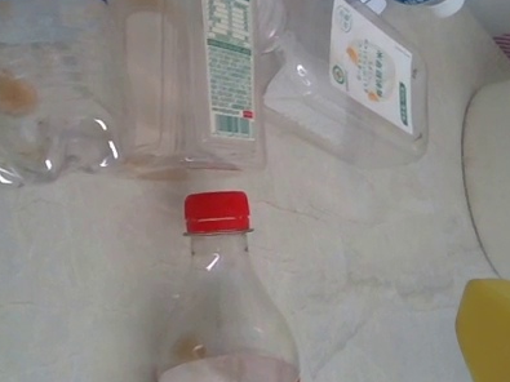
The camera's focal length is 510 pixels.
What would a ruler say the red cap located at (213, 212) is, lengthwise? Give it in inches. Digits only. 1.1
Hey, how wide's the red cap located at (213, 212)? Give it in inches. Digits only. 0.7
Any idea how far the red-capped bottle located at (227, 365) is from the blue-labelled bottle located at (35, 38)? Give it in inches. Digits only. 5.7
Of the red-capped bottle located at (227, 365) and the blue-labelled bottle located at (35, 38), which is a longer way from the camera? red-capped bottle
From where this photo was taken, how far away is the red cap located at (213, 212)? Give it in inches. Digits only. 8.8
